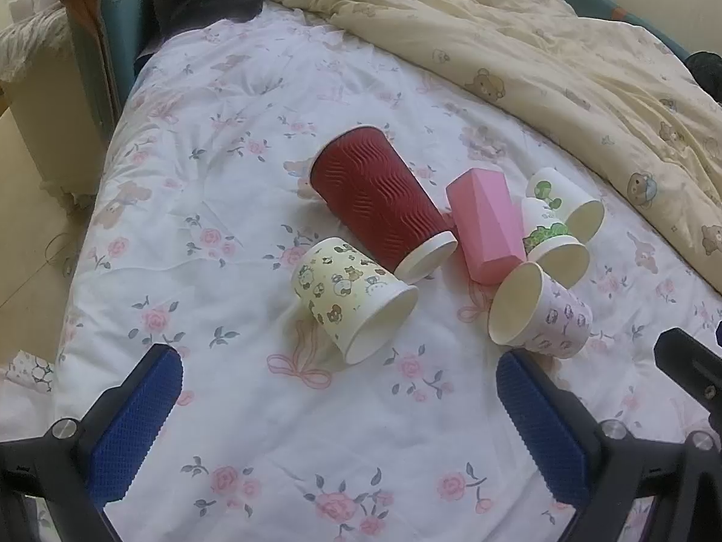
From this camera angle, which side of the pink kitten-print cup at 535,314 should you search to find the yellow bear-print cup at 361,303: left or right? left
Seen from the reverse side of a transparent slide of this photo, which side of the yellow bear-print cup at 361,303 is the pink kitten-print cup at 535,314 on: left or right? left
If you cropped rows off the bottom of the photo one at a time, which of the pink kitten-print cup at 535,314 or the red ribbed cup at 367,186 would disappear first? the pink kitten-print cup
